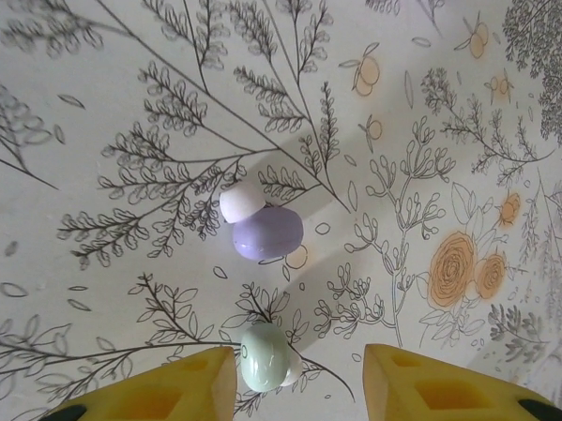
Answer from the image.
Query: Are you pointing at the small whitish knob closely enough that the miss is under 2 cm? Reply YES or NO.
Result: NO
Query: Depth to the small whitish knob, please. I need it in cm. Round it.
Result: 10
